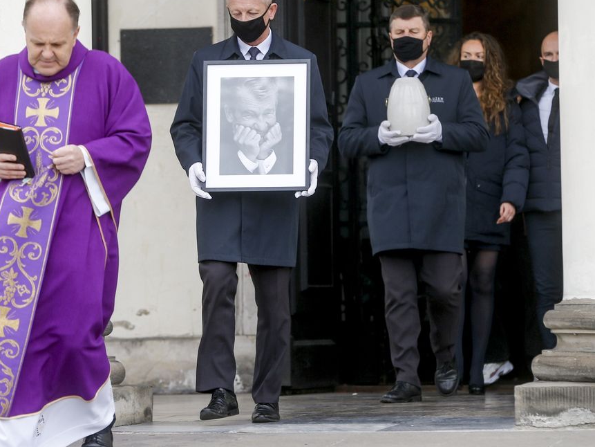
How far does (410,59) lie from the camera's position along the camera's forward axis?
1442 centimetres

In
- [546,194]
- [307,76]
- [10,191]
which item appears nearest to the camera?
[10,191]

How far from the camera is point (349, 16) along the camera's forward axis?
17.1 metres

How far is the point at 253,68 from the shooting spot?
12.5 m

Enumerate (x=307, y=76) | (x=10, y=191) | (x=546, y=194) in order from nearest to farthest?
(x=10, y=191), (x=307, y=76), (x=546, y=194)

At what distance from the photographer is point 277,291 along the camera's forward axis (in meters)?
12.7

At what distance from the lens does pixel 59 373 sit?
32.4ft

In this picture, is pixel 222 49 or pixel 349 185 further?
pixel 349 185

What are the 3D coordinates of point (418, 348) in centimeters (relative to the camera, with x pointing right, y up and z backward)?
(74, -76, -1722)

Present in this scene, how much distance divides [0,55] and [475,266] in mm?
4235

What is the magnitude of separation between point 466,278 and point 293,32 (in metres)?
1.71

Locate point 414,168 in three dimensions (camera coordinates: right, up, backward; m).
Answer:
(0.59, 0.28, -14.14)

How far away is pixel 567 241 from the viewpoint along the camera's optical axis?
1198 centimetres

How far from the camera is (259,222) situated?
12.6m

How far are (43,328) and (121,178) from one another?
72 centimetres

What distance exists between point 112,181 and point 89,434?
92 cm

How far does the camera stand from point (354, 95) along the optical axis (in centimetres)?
1458

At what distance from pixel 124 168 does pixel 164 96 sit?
6236mm

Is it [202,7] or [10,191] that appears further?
[202,7]

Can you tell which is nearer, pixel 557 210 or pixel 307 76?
pixel 307 76

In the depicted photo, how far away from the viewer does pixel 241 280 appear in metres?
16.4

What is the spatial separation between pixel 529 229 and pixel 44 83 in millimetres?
5977

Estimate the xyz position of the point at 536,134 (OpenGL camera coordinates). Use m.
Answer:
(1.34, 0.50, -15.76)
